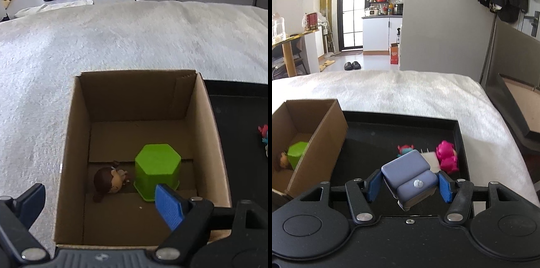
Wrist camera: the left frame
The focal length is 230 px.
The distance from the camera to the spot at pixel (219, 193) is 204 millimetres.
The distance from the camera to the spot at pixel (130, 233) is 243 millimetres.
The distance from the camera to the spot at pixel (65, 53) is 460 millimetres.
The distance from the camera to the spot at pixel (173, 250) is 65 millimetres.
